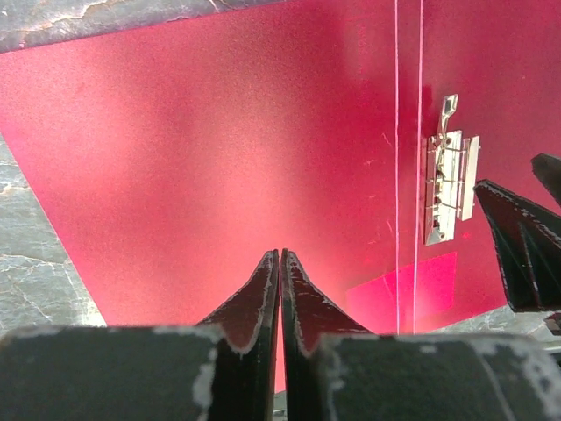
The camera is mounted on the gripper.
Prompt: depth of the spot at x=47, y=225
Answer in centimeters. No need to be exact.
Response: 24cm

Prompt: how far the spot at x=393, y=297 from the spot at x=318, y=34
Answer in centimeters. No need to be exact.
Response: 24cm

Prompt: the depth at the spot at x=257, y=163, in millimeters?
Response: 258mm

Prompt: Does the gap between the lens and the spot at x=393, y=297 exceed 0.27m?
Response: yes

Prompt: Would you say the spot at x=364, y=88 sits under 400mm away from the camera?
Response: yes

